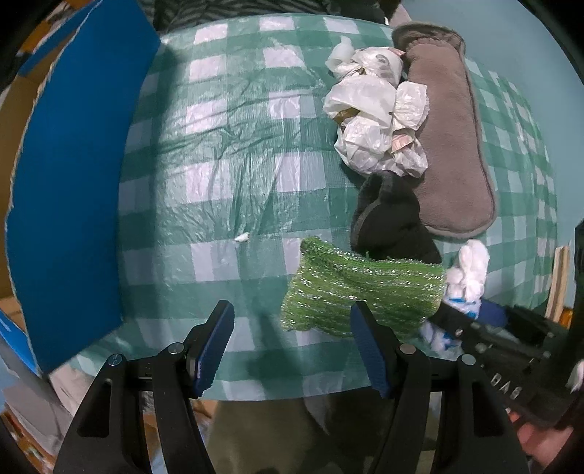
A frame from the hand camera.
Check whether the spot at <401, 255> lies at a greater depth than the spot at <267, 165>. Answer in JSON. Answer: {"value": false}
